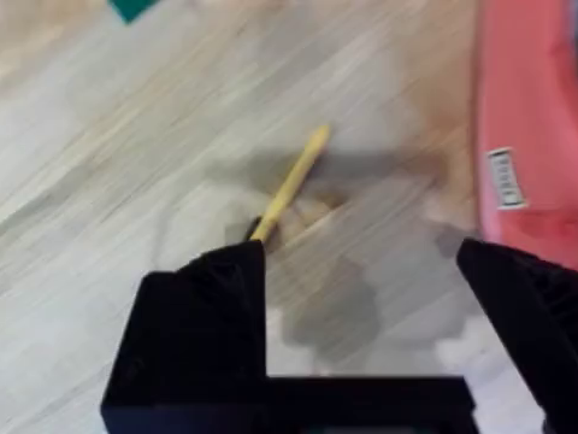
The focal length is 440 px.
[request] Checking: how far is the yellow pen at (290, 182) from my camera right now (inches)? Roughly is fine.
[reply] Roughly 12 in
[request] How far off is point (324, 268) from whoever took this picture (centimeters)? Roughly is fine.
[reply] Roughly 32 cm
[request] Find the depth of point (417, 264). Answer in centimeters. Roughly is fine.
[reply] Roughly 31 cm
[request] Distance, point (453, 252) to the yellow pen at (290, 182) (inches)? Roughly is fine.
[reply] Roughly 5 in
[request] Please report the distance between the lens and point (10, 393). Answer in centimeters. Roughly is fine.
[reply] Roughly 33 cm
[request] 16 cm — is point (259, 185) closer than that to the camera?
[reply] No
